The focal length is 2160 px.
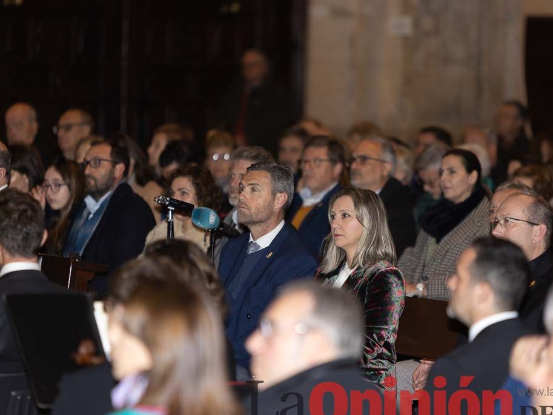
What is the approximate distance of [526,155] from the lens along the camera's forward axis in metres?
21.8

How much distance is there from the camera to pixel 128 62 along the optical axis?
24.4 m

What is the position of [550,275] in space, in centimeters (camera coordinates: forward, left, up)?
(1108, -141, -35)

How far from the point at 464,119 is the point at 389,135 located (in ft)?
5.04

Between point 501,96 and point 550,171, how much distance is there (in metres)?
8.82

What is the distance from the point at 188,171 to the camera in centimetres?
1429

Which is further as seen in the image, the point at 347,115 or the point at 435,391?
the point at 347,115

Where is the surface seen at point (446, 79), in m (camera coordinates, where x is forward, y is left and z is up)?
(25.22, -1.98, 1.50)

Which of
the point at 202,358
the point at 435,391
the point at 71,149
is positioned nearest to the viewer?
the point at 202,358

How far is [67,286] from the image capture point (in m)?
12.3

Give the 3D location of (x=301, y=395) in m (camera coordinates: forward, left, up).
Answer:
(6.51, -0.08, -0.57)

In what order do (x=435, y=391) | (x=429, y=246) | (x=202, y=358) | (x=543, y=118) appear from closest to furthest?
(x=202, y=358) < (x=435, y=391) < (x=429, y=246) < (x=543, y=118)

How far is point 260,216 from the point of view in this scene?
12.2m

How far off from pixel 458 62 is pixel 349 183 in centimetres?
833

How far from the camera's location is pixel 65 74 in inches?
937

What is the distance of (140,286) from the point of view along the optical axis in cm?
595

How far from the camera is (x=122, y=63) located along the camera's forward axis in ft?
80.0

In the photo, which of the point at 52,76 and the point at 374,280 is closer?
the point at 374,280

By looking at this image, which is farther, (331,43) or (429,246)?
(331,43)

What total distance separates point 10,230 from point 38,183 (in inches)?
255

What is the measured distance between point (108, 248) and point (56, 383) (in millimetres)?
6155

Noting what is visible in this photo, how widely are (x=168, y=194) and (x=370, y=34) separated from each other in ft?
35.7

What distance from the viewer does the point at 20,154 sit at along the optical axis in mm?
15777
